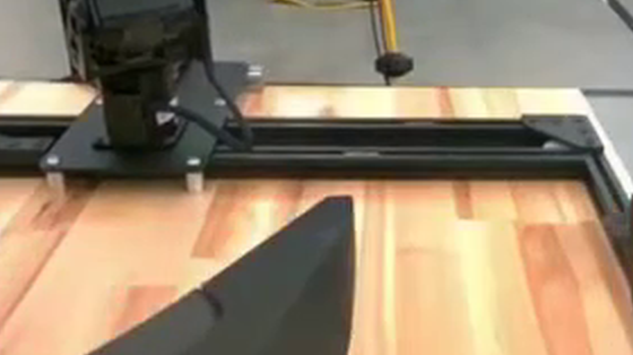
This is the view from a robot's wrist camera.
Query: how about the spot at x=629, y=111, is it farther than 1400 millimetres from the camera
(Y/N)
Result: Y
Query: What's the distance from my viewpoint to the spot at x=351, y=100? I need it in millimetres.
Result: That's 722 millimetres.
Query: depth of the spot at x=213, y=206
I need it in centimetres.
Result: It's roughly 57.3 centimetres from the lens.
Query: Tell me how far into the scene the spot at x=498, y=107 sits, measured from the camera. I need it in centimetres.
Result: The depth is 69.1 centimetres.
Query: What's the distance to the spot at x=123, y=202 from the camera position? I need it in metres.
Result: That's 0.584 metres.
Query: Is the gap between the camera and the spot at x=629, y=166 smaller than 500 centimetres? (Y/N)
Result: Y
